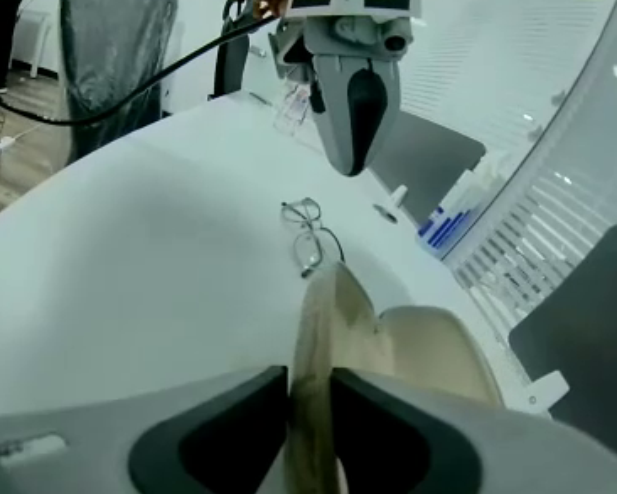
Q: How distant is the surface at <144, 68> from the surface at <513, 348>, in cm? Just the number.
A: 106.6
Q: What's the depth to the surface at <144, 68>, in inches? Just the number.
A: 22.1
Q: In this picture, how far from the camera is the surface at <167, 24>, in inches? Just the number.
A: 22.9
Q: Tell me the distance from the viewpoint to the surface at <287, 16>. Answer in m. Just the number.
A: 0.156
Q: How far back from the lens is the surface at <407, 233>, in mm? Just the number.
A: 554
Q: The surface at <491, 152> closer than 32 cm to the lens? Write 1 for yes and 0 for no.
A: 0
